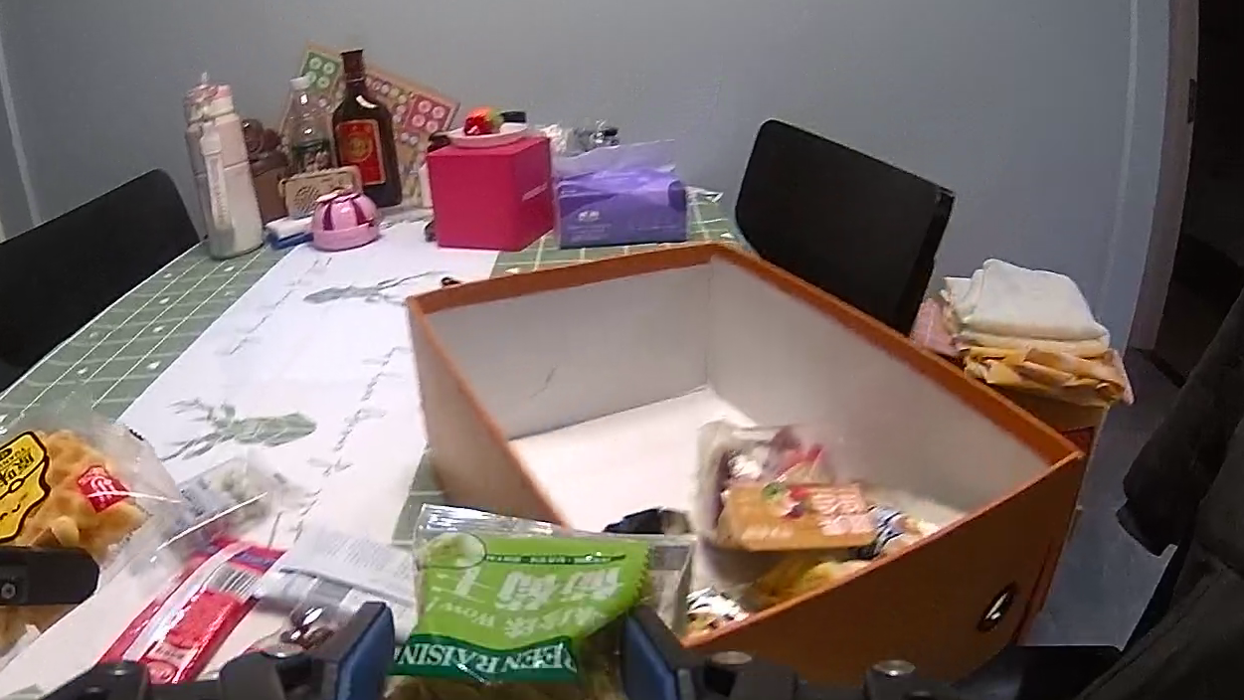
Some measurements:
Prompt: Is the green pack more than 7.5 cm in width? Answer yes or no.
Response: no

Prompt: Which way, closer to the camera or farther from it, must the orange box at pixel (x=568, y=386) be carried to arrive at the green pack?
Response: closer

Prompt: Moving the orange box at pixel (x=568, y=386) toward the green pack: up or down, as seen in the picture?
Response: down

